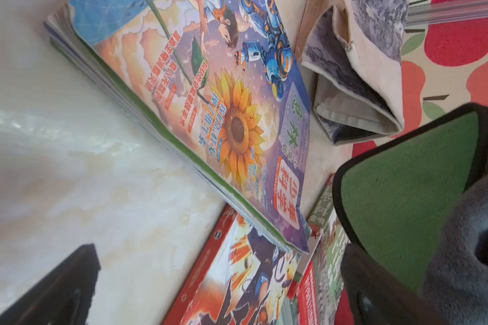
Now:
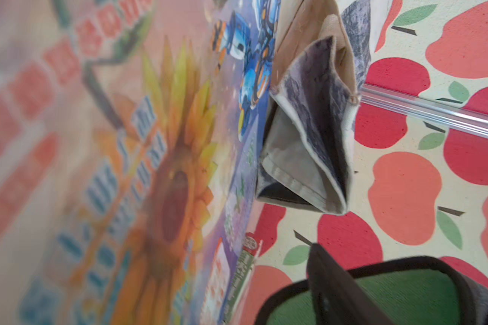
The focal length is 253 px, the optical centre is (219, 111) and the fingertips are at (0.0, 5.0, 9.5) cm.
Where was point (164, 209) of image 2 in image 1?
[232, 130]
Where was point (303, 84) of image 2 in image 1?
[324, 46]
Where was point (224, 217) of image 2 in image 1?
[279, 145]
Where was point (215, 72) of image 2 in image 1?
[242, 73]
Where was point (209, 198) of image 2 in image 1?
[260, 131]
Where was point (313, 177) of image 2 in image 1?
[366, 110]
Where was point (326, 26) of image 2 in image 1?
out of view
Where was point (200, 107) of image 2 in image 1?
[238, 90]
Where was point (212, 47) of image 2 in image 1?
[236, 64]
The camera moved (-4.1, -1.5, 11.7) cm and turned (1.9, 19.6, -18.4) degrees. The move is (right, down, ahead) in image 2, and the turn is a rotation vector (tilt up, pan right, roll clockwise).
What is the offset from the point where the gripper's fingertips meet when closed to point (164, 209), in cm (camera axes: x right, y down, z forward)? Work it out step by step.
Match in image 1: (232, 130)
Lens distortion: small
With the camera's turn undone = (232, 130) rotated by (-1.9, -19.6, 18.4) degrees = (136, 128)
Parallax in y = 128 - 209 = -81 px
Pixels from centre = 128 - 111 = 17 px
Depth = (focal length × move down - pixels from centre × move ahead) / parallax = (253 × (-1.5) - 17 × 11.7) / (-81) = (-379.5 - 198.9) / (-81) = -578.4 / (-81) = 7.1 cm
Right of the camera ≈ -1.6 cm
Down from the camera ≈ 2.6 cm
From the fingertips = (right, down, depth) - fingertips = (-1.6, 2.6, 7.1) - (0.0, 5.0, 9.5) = (-1.6, -2.4, -2.4) cm
Between the fingers? no
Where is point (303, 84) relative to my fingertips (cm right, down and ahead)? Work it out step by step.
Match in image 1: (324, 46)
Lens distortion: small
With the camera's turn undone = (324, 46) rotated by (-1.9, -19.6, 18.4) degrees = (245, 80)
Parallax in x = 245 - 303 = -58 px
Pixels from centre = 245 - 219 = 26 px
Depth = (focal length × move right - pixels from centre × move ahead) / parallax = (253 × (-4.1) - 26 × 11.7) / (-58) = (-1037.3 - 304.2) / (-58) = -1341.5 / (-58) = 23.1 cm
Right of the camera ≈ 7.6 cm
Down from the camera ≈ -2.3 cm
From the fingertips = (right, down, depth) - fingertips = (7.6, -2.3, 23.1) - (0.0, 5.0, 9.5) = (7.6, -7.3, 13.6) cm
Between the fingers? no
